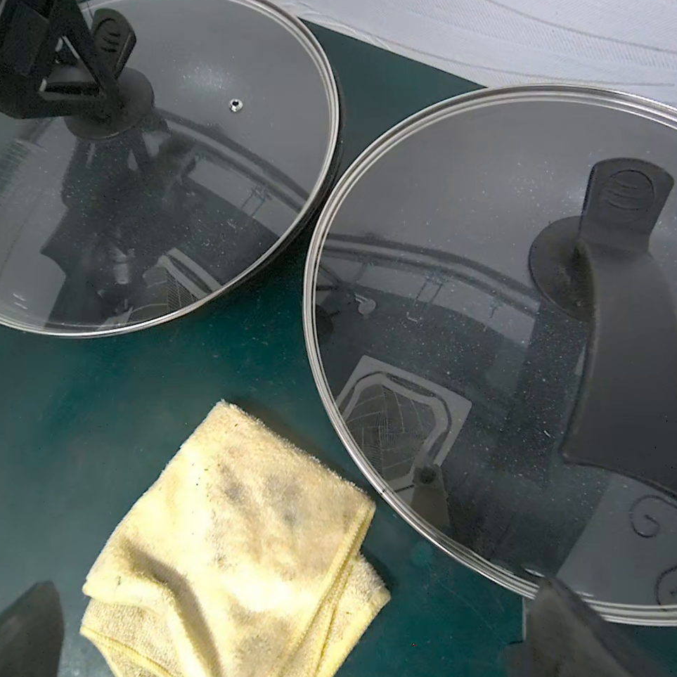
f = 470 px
The pale yellow terry cloth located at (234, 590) is at a depth of 30 centimeters.
The sideways correction needed to align the end effector with the pale yellow terry cloth is 3 centimeters left.
